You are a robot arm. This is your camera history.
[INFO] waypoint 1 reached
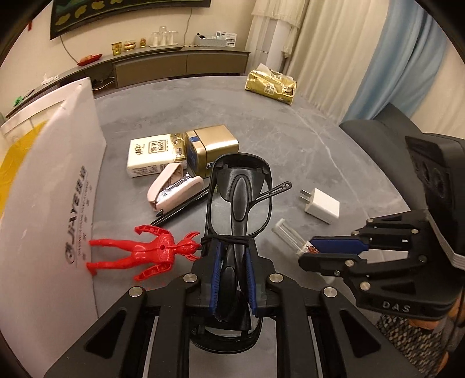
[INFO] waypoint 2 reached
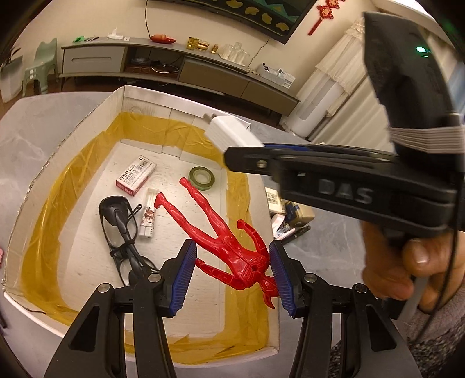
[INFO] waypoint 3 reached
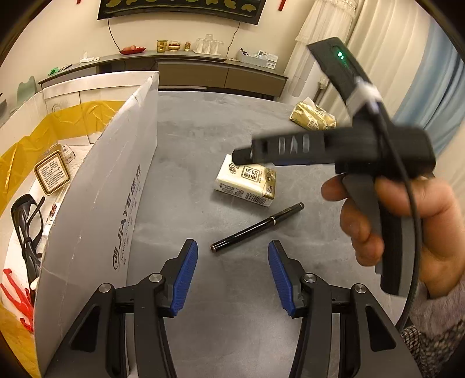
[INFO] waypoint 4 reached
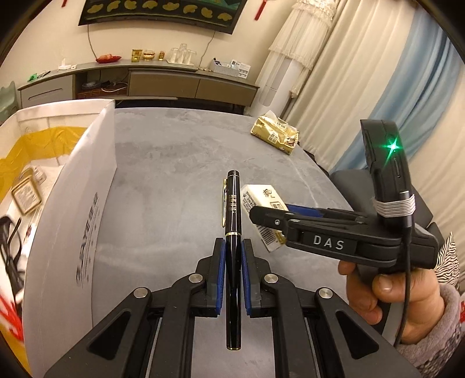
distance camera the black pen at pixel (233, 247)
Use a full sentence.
The distance from the camera to the black pen at pixel (233, 247) is 112 mm.
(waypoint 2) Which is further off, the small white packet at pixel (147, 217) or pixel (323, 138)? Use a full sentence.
Of the small white packet at pixel (147, 217) and pixel (323, 138), the one with the larger depth is pixel (323, 138).
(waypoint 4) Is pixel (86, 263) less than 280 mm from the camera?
Yes
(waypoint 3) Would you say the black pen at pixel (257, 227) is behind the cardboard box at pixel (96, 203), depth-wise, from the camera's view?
Yes
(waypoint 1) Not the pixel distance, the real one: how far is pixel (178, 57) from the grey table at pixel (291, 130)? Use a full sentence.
From pixel (178, 57) to the grey table at pixel (291, 130) it is 1275 mm.
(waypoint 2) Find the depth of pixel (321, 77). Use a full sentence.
The distance from the camera to pixel (321, 77) is 1307 mm.
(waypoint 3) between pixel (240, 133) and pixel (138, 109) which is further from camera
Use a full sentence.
Between pixel (240, 133) and pixel (138, 109), the greater distance from the camera belongs to pixel (240, 133).
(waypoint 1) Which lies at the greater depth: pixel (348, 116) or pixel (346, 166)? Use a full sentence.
From the camera's viewpoint, the farther of pixel (348, 116) and pixel (346, 166) is pixel (348, 116).
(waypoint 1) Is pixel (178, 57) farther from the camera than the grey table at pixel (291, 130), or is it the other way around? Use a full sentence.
Seen from the camera, of pixel (178, 57) and the grey table at pixel (291, 130) the further one is pixel (178, 57).
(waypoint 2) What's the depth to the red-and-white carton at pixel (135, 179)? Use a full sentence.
From the lens, the red-and-white carton at pixel (135, 179) is about 242 mm away.
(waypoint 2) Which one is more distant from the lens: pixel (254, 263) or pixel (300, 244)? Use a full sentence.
Of pixel (254, 263) and pixel (300, 244), the one with the larger depth is pixel (300, 244).
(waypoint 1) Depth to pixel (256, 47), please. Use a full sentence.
Looking through the camera, pixel (256, 47) is about 1196 mm away.
